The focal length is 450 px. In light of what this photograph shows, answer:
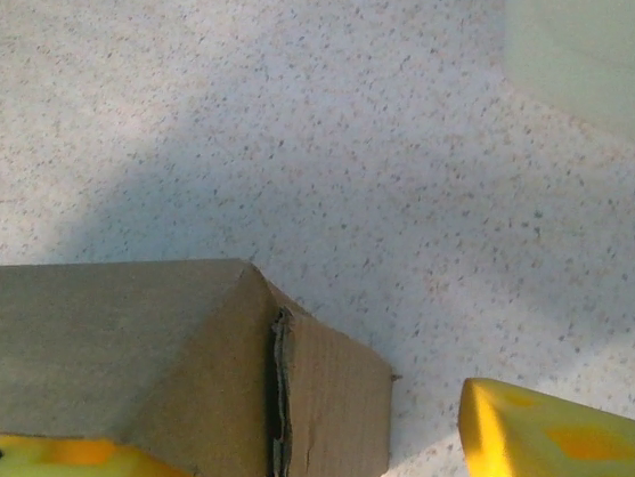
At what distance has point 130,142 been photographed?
0.356 metres

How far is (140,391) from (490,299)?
8.00 inches

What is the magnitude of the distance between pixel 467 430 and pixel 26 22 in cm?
56.4

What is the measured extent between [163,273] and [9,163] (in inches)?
14.86

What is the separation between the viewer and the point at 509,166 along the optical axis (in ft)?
0.838

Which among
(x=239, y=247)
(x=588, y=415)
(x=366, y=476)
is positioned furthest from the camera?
(x=239, y=247)

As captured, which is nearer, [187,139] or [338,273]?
[338,273]

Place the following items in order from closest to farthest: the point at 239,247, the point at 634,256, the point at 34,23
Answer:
the point at 634,256 → the point at 239,247 → the point at 34,23

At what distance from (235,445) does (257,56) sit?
0.316 m

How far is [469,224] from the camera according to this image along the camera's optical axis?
0.252 meters

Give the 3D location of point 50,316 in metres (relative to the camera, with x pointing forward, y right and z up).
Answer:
(0.099, -0.059, -0.017)

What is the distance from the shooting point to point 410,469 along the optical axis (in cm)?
21.9

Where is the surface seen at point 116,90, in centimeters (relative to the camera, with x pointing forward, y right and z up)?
(38.1, -17.2, 12.6)

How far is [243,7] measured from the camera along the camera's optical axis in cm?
36.9

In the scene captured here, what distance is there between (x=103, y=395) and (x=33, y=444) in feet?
0.036

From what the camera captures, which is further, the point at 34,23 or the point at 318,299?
the point at 34,23

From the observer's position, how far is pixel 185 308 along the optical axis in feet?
0.296

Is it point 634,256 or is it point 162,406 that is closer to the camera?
point 162,406

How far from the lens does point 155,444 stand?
70 millimetres

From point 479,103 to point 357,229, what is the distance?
0.110 metres

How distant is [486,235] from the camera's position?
24.6 centimetres

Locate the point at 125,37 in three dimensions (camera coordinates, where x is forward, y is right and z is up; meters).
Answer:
(0.403, -0.173, 0.183)

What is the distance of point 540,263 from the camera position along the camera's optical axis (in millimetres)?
233
